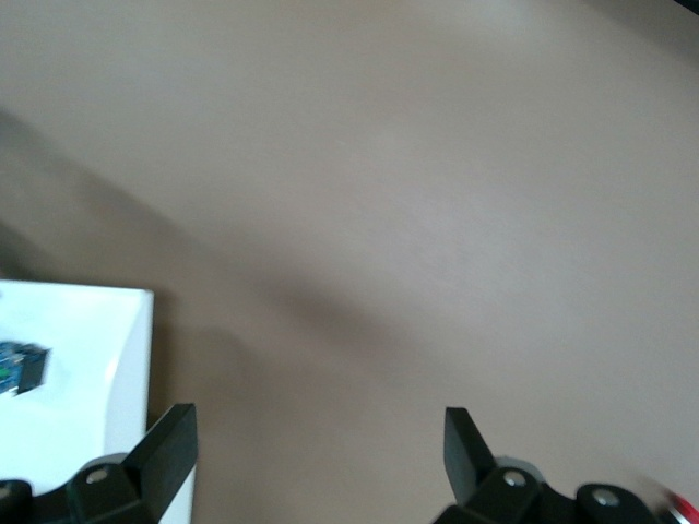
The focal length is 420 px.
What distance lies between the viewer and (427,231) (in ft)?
1.327

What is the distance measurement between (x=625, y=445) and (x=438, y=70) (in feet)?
1.295

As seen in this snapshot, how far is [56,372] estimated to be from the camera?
0.356m

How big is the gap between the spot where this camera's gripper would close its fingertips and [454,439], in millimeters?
55

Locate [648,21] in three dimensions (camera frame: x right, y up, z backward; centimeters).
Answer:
(26.8, 22.0, -38.0)

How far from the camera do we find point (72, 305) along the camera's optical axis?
1.164 feet

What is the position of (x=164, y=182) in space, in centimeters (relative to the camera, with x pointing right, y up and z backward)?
(-19.1, 8.2, -42.8)

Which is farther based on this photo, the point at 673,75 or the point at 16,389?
the point at 673,75

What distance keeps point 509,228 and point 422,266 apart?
0.293ft

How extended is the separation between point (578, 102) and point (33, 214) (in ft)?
1.830

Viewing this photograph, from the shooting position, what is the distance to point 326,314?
0.416 metres

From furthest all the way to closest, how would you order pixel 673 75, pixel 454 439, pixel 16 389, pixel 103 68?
1. pixel 103 68
2. pixel 673 75
3. pixel 16 389
4. pixel 454 439

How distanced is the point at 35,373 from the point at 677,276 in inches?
22.29

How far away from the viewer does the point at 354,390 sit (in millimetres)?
415

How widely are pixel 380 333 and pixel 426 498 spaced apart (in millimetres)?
168

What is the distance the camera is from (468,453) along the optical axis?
11.7 cm

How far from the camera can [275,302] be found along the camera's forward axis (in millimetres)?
420

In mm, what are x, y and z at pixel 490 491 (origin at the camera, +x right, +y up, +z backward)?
(33, -55, -100)

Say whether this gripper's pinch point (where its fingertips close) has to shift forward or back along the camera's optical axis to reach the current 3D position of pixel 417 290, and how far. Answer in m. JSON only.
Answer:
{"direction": "forward", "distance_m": 0.243}

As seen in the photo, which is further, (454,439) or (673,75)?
(673,75)

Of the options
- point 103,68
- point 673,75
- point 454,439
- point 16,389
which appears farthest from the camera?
point 103,68

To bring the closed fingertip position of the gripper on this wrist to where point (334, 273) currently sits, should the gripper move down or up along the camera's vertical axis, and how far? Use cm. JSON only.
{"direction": "up", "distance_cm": 5.0}

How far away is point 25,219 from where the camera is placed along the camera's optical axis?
1.455 feet

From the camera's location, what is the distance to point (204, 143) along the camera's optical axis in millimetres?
423

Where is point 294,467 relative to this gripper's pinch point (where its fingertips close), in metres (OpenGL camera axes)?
(-0.047, -0.145, -0.259)

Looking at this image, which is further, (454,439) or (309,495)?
(309,495)

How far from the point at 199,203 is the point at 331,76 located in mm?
181
